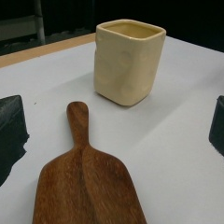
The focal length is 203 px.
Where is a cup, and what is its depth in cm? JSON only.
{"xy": [129, 61], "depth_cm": 26.8}
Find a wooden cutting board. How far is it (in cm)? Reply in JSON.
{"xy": [87, 186], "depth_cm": 15.6}
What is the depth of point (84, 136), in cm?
21.7
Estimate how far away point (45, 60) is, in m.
0.436
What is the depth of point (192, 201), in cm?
20.1
